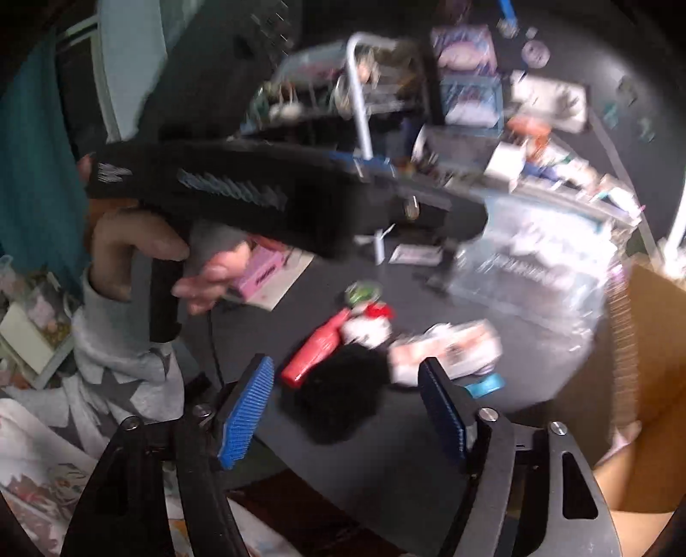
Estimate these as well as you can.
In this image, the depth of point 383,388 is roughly 0.233 metres.
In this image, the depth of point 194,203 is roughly 0.066 metres.
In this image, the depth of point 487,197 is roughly 0.301 metres.
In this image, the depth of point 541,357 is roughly 0.244 metres.
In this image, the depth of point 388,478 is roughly 0.192 metres.
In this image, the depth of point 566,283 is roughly 0.243 metres.
